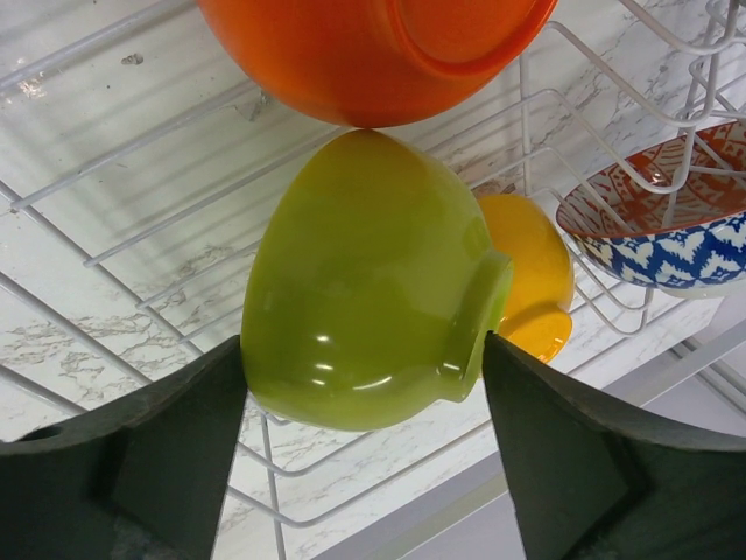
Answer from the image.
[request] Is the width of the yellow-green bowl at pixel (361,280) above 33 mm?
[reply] Yes
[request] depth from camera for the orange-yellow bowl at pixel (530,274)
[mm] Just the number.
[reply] 213
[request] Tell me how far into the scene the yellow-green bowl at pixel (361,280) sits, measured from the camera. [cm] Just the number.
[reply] 11.6
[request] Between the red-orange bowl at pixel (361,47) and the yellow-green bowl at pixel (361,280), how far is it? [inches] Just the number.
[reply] 2.2
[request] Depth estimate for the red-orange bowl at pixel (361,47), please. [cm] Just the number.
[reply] 10.4
